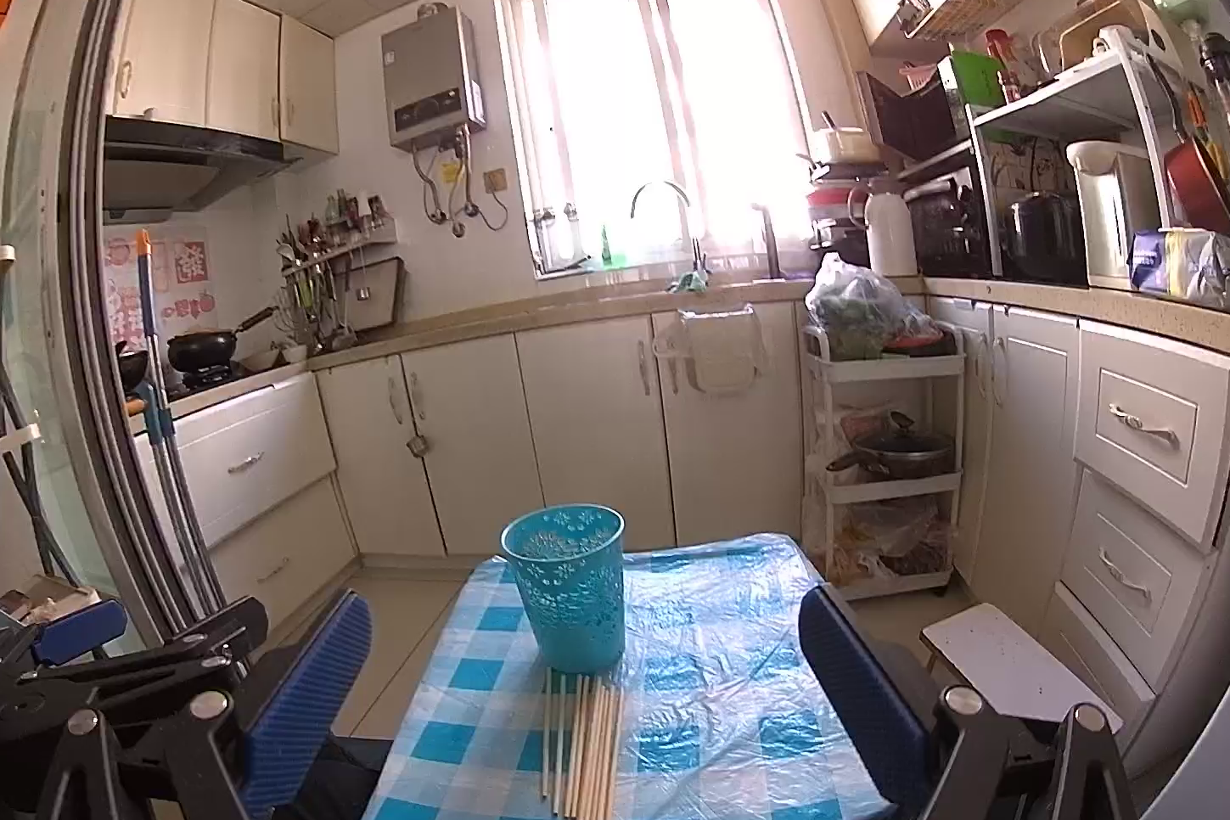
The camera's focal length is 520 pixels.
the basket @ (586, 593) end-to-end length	0.191m.
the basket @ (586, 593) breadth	0.107m.
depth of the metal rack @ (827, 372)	0.992m.
